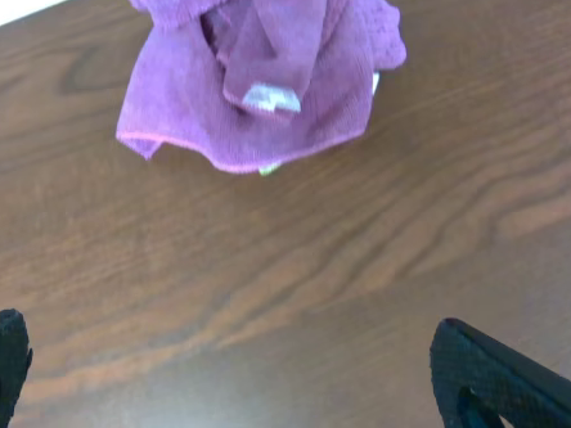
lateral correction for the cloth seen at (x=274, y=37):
Right.
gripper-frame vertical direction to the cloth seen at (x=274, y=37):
Up.
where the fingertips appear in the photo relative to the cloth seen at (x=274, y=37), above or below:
Below.
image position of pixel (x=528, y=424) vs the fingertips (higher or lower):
Lower.
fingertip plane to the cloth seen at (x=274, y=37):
0.185 m.
